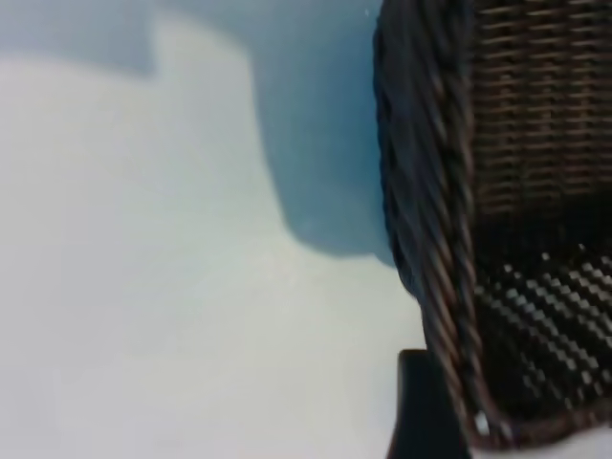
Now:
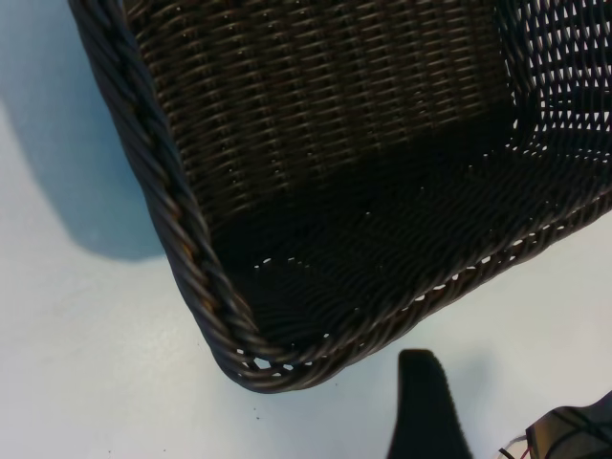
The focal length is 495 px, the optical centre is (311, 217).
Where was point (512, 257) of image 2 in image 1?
out of view
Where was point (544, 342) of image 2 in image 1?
out of view
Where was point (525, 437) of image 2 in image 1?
out of view
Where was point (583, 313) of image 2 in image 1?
out of view
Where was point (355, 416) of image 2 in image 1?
out of view
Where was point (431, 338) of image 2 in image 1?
out of view
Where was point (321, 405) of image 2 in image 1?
out of view
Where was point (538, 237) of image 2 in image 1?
out of view
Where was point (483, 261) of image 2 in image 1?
out of view
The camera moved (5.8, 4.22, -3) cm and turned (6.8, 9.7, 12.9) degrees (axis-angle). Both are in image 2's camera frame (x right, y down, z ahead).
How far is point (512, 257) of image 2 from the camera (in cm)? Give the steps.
Same point in image 1: out of view, so can't triangulate
Depth by eye: about 17.2 cm
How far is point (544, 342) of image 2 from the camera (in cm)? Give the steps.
Same point in image 1: out of view, so can't triangulate
Depth by eye: about 28.7 cm
